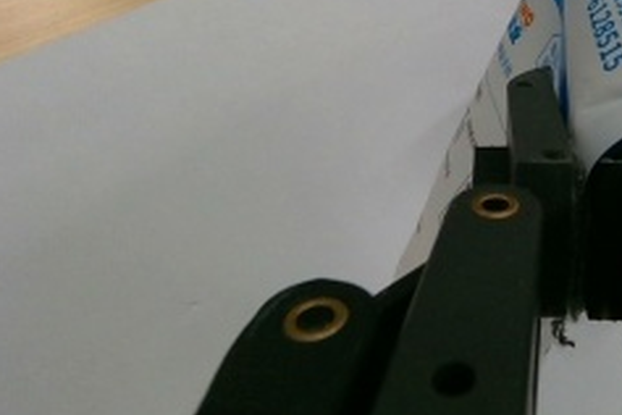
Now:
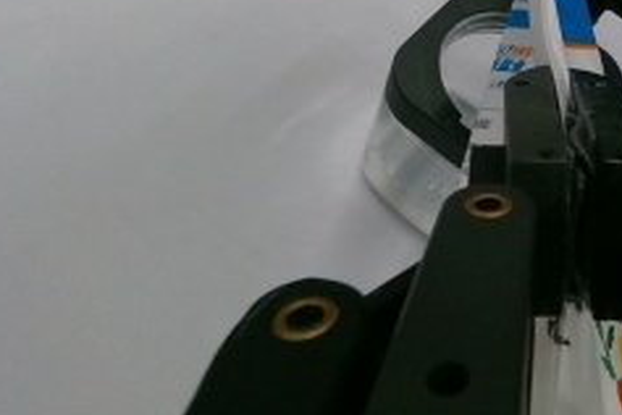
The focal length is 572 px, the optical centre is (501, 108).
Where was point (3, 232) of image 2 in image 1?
[290, 184]
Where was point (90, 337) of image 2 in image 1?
[343, 259]
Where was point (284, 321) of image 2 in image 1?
on the gripper
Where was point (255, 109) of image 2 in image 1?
[442, 126]
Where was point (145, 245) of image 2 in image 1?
[374, 206]
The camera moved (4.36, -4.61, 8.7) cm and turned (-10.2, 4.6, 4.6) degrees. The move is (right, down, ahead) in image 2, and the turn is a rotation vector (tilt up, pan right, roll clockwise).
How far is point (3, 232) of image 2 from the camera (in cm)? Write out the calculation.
Same point in image 1: (290, 184)
Lens distortion: small
Without the rotation = (290, 184) rotated by (10.2, -4.6, -4.6) degrees = (242, 101)
Parallax in x = 242 - 3 = 239 px
Pixels from centre = 242 - 501 = -259 px
Depth = (focal length * move right - pixels from centre * move ahead) / parallax = (572 * 4.36 - (-259) * 8.7) / 239 = (2493.92 - (-2253.3)) / 239 = 4747.22 / 239 = 19.9 cm
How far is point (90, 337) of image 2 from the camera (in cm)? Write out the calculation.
Same point in image 1: (343, 259)
Lens distortion: small
Without the rotation = (343, 259) rotated by (10.2, -4.6, -4.6) degrees = (307, 170)
Parallax in x = 307 - 90 = 217 px
Pixels from centre = 307 - 501 = -194 px
Depth = (focal length * move right - pixels from centre * move ahead) / parallax = (572 * 4.36 - (-194) * 8.7) / 217 = (2493.92 - (-1687.8)) / 217 = 4181.72 / 217 = 19.3 cm
